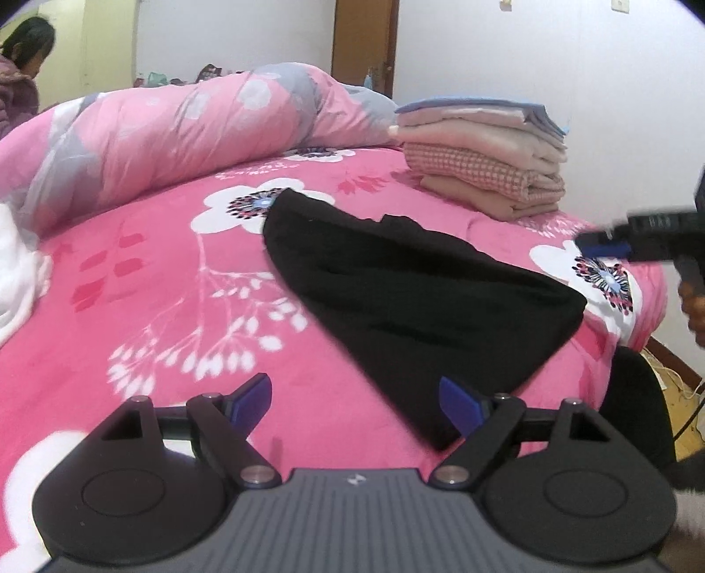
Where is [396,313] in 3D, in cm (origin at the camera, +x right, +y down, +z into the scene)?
(3.3, 1.0, 26.1)

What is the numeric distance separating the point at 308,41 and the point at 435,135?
2.486 meters

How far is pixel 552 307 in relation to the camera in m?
0.271

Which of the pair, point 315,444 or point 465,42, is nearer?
point 315,444

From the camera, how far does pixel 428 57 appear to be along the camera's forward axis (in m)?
1.522

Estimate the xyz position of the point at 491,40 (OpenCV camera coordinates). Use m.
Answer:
(0.679, -1.301, 1.143)

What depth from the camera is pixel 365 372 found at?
8.70 inches

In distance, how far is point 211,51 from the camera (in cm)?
175.9

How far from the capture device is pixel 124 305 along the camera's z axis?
274 mm

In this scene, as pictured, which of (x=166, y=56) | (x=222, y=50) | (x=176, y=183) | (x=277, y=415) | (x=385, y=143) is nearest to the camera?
(x=277, y=415)

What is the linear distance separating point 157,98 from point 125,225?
322mm

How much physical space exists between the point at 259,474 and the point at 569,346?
29.0cm

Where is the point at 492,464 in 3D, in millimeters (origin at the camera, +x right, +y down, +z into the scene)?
(32, 39, 66)

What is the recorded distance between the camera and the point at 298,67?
2.450 ft

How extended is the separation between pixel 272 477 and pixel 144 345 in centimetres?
23.1

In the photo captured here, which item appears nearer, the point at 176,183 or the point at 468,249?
the point at 468,249

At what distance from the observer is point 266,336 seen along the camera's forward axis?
24.8 cm

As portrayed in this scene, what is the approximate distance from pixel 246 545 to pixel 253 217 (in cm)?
47.8

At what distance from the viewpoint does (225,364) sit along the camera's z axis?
0.222m

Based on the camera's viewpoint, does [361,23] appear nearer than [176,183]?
No

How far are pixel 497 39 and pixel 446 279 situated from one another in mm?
1627

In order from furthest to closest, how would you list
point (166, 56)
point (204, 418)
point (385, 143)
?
point (166, 56)
point (385, 143)
point (204, 418)

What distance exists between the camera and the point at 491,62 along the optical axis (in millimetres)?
1216
